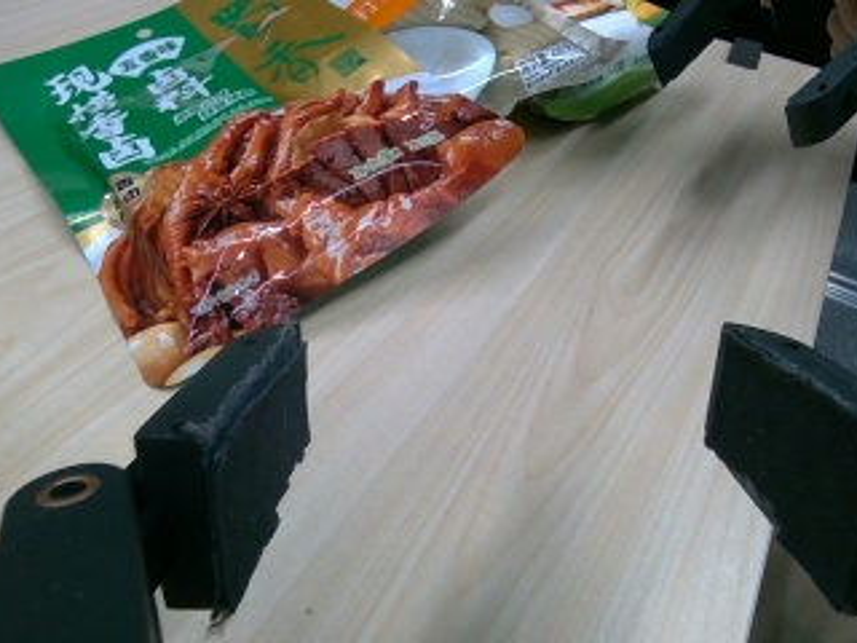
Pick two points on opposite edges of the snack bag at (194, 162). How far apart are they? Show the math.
True span ≈ 15.6 cm
Edge pixels: (73, 231), (397, 48)
Span in the image = sqrt((397 - 73)^2 + (231 - 48)^2) = 372 px
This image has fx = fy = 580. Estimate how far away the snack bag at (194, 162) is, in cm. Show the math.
Depth = focal length * true span / span in the image = 580 * 15.6 / 372 = 24.3 cm
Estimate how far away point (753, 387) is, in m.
0.085
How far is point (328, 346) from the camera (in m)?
0.201
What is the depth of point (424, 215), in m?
0.215
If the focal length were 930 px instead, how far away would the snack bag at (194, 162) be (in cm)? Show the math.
Depth = focal length * true span / span in the image = 930 * 15.6 / 372 = 39.0 cm
